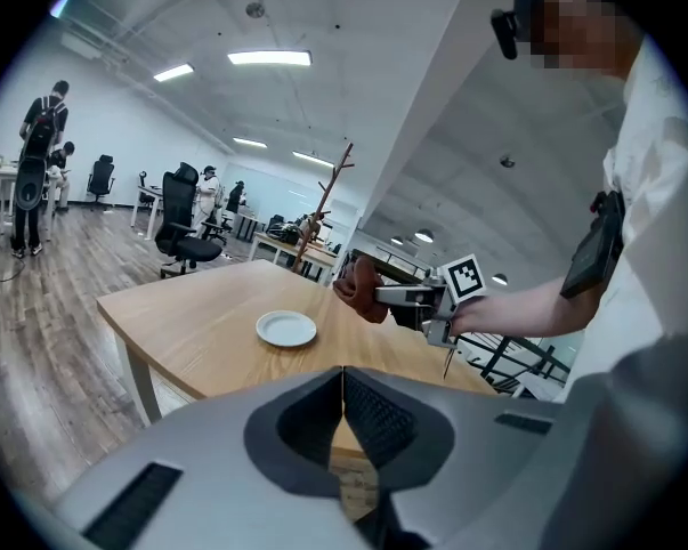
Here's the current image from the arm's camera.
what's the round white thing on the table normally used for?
it's a plate, normally used for serving or holding food.
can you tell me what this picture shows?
a gripper's view of an office where someone in a white top stands by a wooden table with a plate on it, with other people and desks in the background.
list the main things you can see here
wooden table, white plate, office chairs, coat rack, grippers, people, ceiling lights
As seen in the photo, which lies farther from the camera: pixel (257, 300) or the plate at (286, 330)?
pixel (257, 300)
